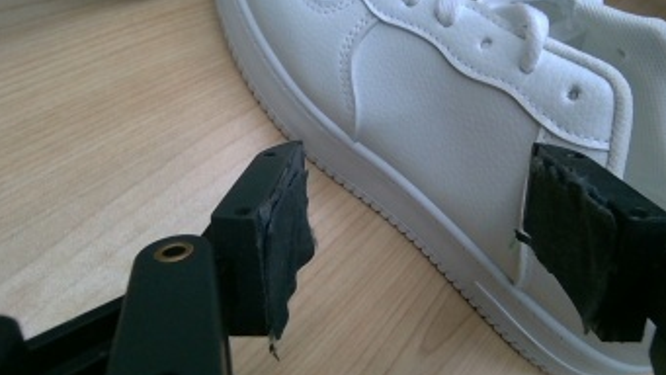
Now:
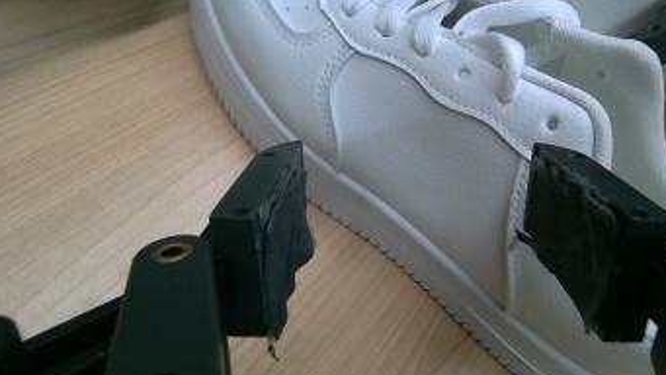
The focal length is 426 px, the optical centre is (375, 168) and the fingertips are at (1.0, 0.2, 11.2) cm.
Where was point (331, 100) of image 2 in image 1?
[352, 68]
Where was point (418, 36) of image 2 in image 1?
[442, 6]
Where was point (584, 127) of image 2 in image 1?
[606, 98]
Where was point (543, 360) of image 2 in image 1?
[549, 336]
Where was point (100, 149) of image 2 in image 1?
[120, 108]
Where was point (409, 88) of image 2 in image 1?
[430, 58]
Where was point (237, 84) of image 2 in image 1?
[257, 51]
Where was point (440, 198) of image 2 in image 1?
[456, 168]
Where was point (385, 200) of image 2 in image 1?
[400, 169]
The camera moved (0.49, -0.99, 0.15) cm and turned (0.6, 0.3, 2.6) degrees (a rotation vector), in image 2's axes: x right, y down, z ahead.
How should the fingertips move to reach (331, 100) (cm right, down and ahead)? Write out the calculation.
Same point in image 1: (352, 68)
Lens distortion: small
Corrected for the turn = (352, 68) rotated by (-0.6, -0.3, -2.6) degrees = (345, 74)
Disparity in y = 74 − 100 = -26 px
Pixels from centre = 74 − 168 = -94 px
Depth = (focal length × move down − pixels from centre × move ahead) ÷ disparity = (426 × (-0.99) − (-94) × 0.15) ÷ (-26) = (-421.74 − (-14.1)) ÷ (-26) = -407.64 ÷ (-26) = 15.7 cm
Right of the camera = (x − centre x) × depth ÷ focal length = (331 − 375) × 15.7 ÷ 426 = -1.6 cm
Down from the camera = (y − centre y) × depth ÷ focal length = (100 − 168) × 15.7 ÷ 426 = -2.5 cm
From the fingertips = (right, down, depth) − fingertips = (-1.6, -2.5, 15.7) − (1.0, 0.2, 11.2) = (-2.6, -2.7, 4.5) cm
Would the fingertips close on that exact spot? no
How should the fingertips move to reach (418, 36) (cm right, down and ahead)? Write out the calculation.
Same point in image 1: (442, 6)
Lens distortion: small
Corrected for the turn = (442, 6) rotated by (-0.6, -0.3, -2.6) degrees = (432, 8)
Disparity in y = 8 − 36 = -28 px
Pixels from centre = 8 − 168 = -160 px
Depth = (focal length × move down − pixels from centre × move ahead) ÷ disparity = (426 × (-0.99) − (-160) × 0.15) ÷ (-28) = (-421.74 − (-24)) ÷ (-28) = -397.74 ÷ (-28) = 14.2 cm
Right of the camera = (x − centre x) × depth ÷ focal length = (418 − 375) × 14.2 ÷ 426 = 1.4 cm
Down from the camera = (y − centre y) × depth ÷ focal length = (36 − 168) × 14.2 ÷ 426 = -4.4 cm
From the fingertips = (right, down, depth) − fingertips = (1.4, -4.4, 14.2) − (1.0, 0.2, 11.2) = (0.4, -4.6, 3.0) cm
Would the fingertips close on that exact spot? no
